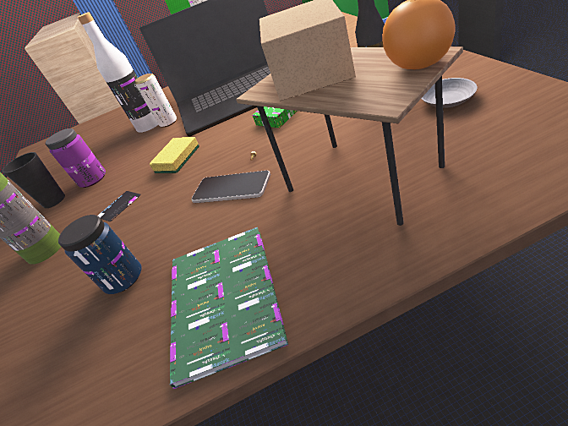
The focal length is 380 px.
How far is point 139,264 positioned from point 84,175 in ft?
1.292

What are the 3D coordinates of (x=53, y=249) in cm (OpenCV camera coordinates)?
(-44.5, 7.1, 75.8)

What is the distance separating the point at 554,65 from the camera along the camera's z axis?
1.982 meters

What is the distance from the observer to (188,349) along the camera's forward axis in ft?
1.590

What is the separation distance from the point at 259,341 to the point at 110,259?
10.67 inches

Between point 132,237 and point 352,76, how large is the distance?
0.486 metres

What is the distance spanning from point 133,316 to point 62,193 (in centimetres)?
50.2

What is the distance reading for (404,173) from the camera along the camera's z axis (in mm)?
626

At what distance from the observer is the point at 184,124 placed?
1010mm

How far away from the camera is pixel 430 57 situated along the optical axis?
44.1cm

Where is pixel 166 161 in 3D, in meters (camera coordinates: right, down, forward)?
(-0.255, -0.111, 0.847)

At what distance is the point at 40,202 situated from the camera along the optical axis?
0.898 m

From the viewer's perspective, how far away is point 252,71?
1.159 m

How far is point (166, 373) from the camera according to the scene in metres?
0.483

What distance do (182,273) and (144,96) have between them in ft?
1.997

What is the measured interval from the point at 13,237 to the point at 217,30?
2.472ft

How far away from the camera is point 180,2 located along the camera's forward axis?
1902 millimetres

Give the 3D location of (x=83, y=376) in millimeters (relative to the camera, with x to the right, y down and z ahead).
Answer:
(-266, 217, 518)
